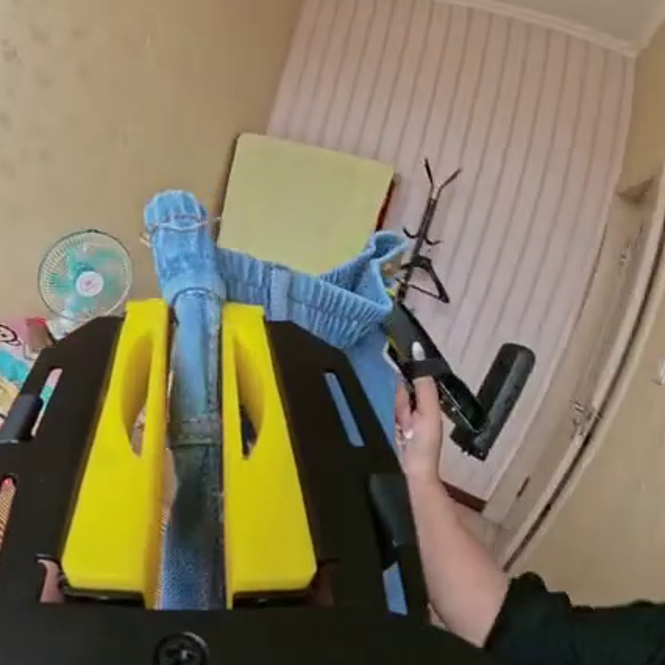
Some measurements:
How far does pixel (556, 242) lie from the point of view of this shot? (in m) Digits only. 3.562
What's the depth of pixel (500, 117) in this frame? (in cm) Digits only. 347.4
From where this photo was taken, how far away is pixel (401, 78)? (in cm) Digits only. 358.2
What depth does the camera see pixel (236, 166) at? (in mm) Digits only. 3530
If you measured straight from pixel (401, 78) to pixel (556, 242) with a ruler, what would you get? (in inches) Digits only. 75.8
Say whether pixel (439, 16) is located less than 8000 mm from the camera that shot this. yes
